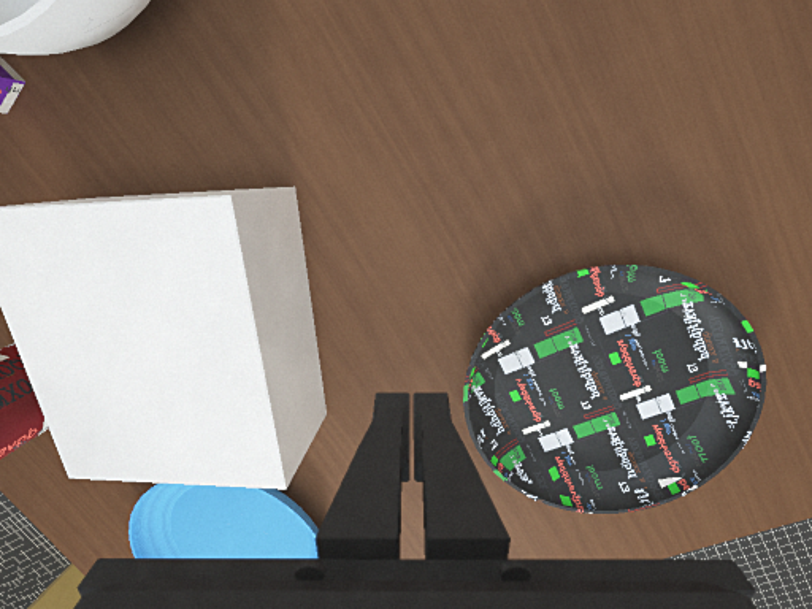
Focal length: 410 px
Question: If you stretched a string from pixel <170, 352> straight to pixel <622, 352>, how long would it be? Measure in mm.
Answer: 223 mm

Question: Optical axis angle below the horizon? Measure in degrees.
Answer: 70°

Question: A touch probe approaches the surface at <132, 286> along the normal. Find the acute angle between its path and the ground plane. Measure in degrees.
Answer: 90°

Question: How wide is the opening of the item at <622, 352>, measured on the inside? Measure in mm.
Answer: 143 mm

